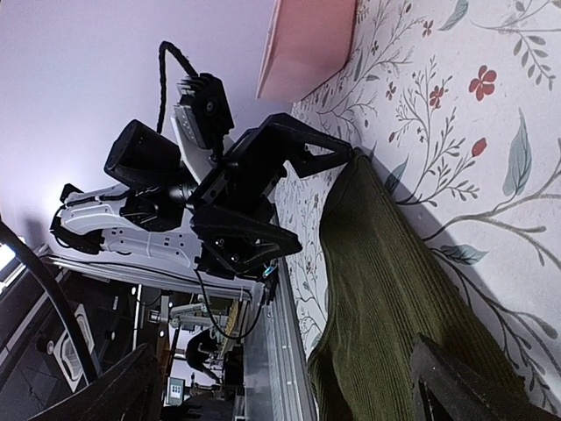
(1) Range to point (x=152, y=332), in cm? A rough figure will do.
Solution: 95 cm
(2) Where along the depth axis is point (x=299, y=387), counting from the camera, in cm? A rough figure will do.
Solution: 30 cm
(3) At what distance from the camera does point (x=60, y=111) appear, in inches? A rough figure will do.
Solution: 25 in
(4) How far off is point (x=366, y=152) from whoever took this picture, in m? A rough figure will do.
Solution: 0.22 m
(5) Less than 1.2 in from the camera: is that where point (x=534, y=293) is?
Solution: no
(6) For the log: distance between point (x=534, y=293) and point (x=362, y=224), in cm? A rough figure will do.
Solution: 13 cm
